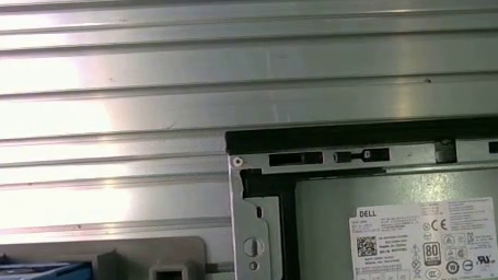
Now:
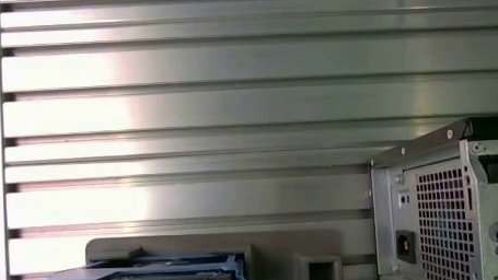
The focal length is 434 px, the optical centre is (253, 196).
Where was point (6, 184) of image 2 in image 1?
out of view
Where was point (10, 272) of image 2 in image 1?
out of view
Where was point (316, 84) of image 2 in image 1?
[183, 93]
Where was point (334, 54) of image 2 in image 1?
[201, 62]
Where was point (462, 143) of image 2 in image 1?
[227, 157]
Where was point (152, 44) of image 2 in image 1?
[21, 53]
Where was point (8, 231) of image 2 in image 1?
out of view
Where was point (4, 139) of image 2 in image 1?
out of view
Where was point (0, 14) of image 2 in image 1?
out of view
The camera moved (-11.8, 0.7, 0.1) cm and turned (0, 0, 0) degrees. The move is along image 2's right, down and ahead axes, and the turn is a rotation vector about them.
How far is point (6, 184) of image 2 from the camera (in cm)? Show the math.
Match in image 1: out of view, so can't triangulate
Depth by eye ≈ 37.5 cm
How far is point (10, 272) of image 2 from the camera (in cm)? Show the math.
Match in image 1: out of view, so can't triangulate
Depth by eye ≈ 37.1 cm
